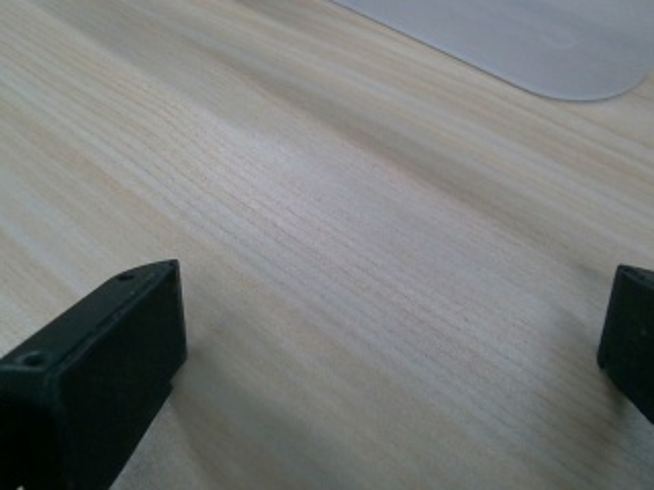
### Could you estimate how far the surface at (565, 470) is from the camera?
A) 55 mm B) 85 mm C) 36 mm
B

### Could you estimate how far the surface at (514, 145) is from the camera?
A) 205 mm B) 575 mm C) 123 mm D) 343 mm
C

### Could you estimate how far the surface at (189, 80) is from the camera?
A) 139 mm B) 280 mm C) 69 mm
A

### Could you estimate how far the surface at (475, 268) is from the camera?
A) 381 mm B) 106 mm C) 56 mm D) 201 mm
B

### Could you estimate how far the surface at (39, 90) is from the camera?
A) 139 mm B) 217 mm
A

